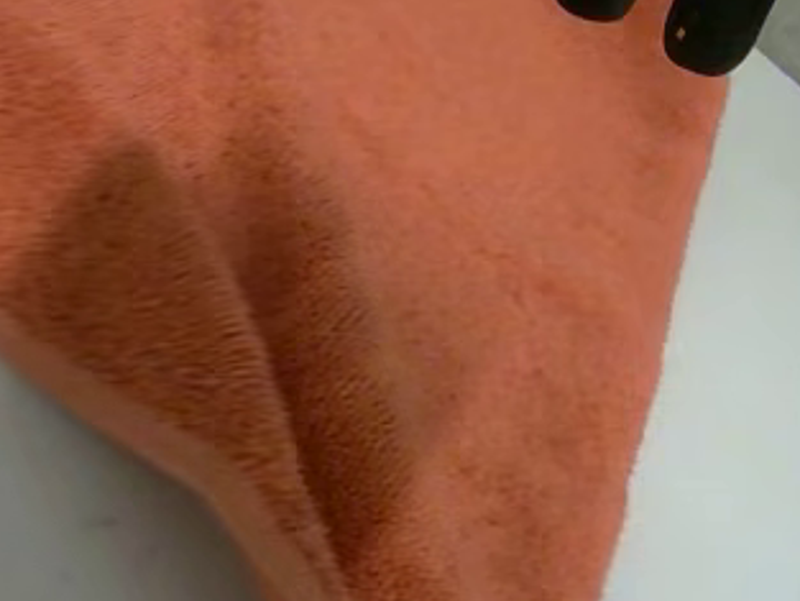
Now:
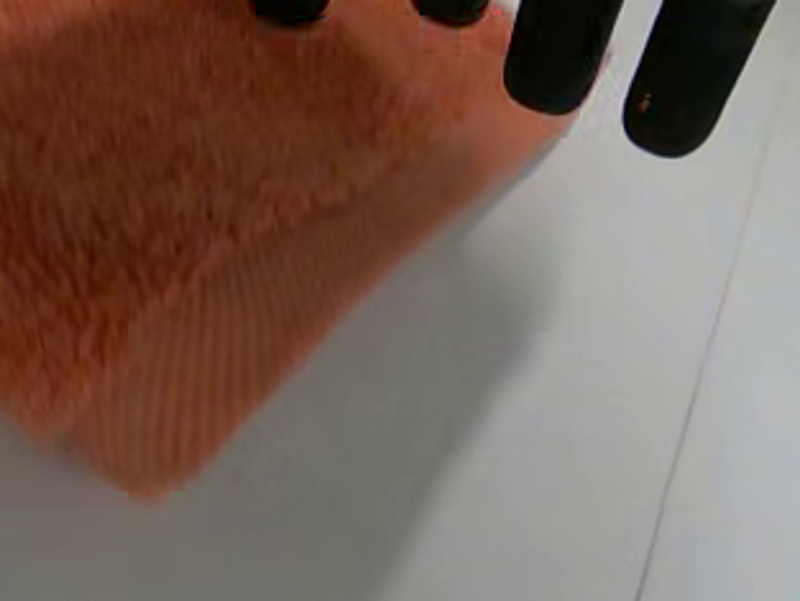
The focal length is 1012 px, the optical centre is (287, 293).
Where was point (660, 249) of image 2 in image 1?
[767, 508]
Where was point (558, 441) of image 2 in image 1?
out of view
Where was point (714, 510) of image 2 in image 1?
out of view
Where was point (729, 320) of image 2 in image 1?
out of view
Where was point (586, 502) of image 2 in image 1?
out of view
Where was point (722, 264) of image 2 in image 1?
out of view
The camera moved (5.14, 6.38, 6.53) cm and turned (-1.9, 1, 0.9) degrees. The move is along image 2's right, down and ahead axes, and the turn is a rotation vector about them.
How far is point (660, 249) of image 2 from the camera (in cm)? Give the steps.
Match in image 1: (767, 508)
Lens distortion: small
With the camera's turn undone = (767, 508) rotated by (1.9, -1, -0.9) degrees = (746, 464)
Disparity in y = 464 - 249 = 215 px
Pixels from centre = 464 - 293 = 171 px
Depth = (focal length * move down - pixels from centre * move ahead) / disparity = (1012 * 6.38 - 171 * 6.53) / 215 = (6456.56 - 1116.63) / 215 = 5339.93 / 215 = 24.8 cm
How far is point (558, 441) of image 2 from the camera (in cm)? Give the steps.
Match in image 1: out of view, so can't triangulate
Depth by eye: about 18.5 cm
